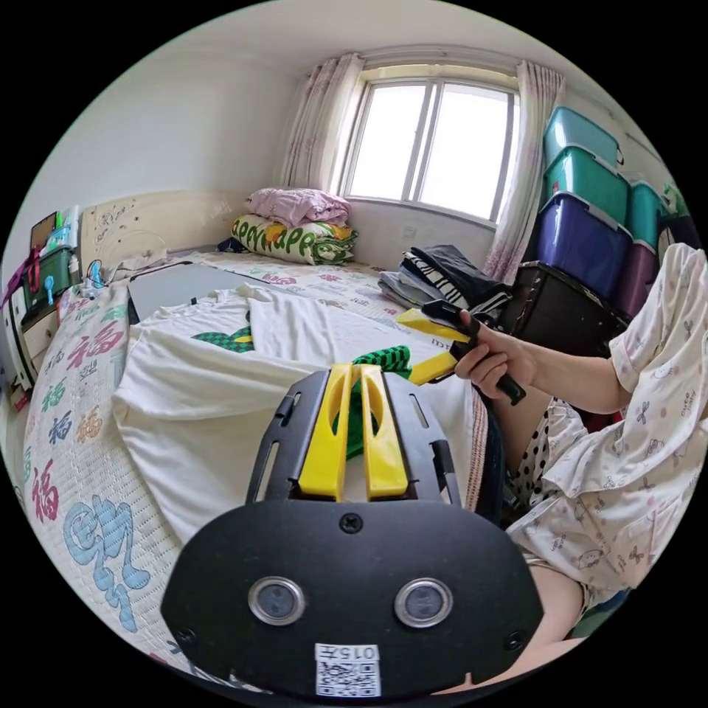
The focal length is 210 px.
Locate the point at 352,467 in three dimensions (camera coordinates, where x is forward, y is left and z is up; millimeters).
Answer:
(275, 8, -153)

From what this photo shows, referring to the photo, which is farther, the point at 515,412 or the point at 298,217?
the point at 298,217

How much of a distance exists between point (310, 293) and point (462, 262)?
847mm

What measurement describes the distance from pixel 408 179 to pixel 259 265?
1.85m

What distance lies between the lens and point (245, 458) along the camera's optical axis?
25.9 centimetres

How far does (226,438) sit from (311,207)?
1.92 m

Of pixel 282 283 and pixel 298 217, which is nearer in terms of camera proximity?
pixel 282 283

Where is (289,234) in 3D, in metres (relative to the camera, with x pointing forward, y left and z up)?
(1.575, 0.605, 1.114)

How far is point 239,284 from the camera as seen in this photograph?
0.88 metres

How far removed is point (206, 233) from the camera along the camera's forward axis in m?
1.84

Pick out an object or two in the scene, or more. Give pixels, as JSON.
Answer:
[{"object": "grey flat panel", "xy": [177, 283]}, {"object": "white shirt", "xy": [214, 383]}]

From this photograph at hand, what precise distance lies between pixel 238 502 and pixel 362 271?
198.8 cm

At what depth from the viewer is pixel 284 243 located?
1607 mm

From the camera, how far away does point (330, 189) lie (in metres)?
1.94

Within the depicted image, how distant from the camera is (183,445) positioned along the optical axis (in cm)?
23.7

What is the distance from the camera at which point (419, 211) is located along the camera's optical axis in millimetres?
1631

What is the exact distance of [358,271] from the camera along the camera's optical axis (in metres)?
1.84

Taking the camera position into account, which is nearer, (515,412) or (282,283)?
(515,412)
